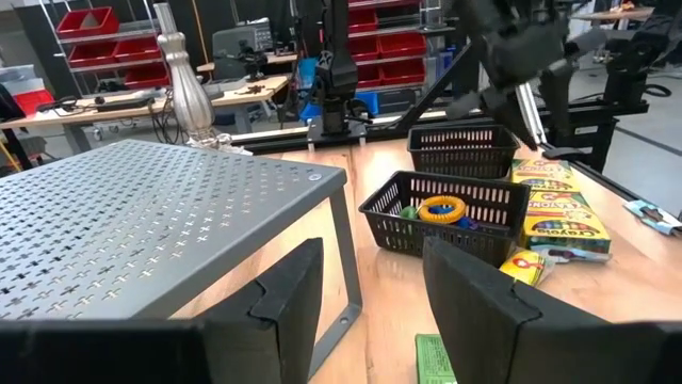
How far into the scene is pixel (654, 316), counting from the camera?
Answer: Approx. 11 inches.
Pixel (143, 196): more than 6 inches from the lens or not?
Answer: Yes.
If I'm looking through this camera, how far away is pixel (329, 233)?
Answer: Approx. 17 inches.
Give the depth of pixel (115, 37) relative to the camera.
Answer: Approx. 141 inches.
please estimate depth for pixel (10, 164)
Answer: Approx. 94 inches.
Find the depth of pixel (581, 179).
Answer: Approx. 19 inches.
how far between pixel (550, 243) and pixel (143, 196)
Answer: Approx. 14 inches.
